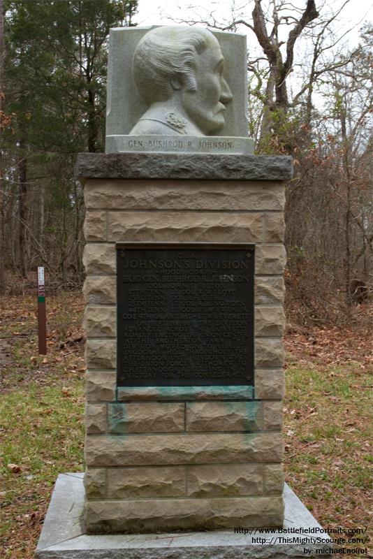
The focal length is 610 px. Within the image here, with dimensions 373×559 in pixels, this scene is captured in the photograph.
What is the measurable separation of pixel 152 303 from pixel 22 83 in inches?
602

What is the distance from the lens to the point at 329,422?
6.79m

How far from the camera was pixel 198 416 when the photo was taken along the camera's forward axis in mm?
3834

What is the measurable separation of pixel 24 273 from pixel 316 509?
18.2 m

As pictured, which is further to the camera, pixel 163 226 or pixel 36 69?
pixel 36 69

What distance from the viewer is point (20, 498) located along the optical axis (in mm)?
4832

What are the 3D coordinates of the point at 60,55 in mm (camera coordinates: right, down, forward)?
(-3615, -6419, 17359)

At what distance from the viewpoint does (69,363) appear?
31.9ft

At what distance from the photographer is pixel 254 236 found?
385 centimetres

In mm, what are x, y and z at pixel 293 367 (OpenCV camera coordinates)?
(1669, 1384, 9484)

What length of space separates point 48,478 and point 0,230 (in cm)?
1305

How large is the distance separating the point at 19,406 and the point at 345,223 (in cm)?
892

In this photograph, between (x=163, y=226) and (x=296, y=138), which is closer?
(x=163, y=226)

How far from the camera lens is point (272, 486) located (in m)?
3.86

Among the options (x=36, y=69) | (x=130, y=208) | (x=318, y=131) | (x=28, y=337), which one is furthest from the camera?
(x=36, y=69)

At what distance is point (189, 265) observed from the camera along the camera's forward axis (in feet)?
12.7

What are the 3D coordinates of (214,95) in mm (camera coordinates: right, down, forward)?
(193, -1256, 4133)

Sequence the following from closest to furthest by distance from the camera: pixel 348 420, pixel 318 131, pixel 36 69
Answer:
pixel 348 420 → pixel 318 131 → pixel 36 69

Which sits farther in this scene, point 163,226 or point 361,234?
point 361,234

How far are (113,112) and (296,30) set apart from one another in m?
13.7

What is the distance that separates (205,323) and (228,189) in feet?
2.86

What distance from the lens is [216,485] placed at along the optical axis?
12.6 feet

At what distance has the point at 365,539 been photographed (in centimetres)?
414
